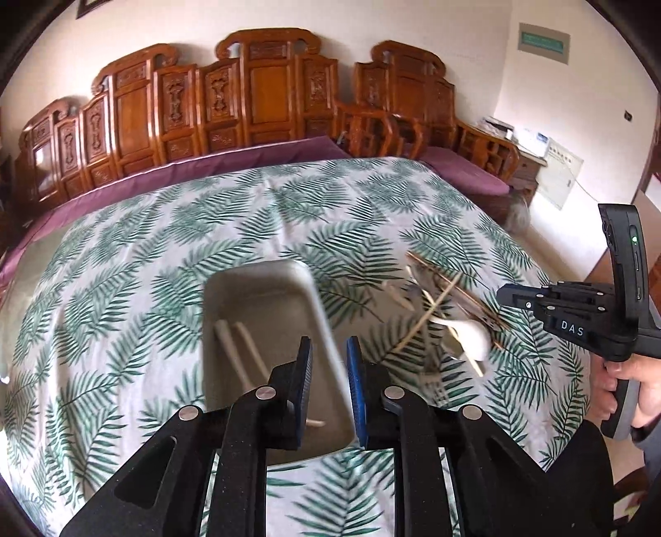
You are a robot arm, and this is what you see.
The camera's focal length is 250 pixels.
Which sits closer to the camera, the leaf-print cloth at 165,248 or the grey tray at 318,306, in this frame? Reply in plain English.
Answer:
The grey tray is nearer.
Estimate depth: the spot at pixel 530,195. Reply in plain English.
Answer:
Around 133.0 cm.
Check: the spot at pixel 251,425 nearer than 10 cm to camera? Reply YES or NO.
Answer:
YES
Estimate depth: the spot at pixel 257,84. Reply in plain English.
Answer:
I'd say 90.8 cm.
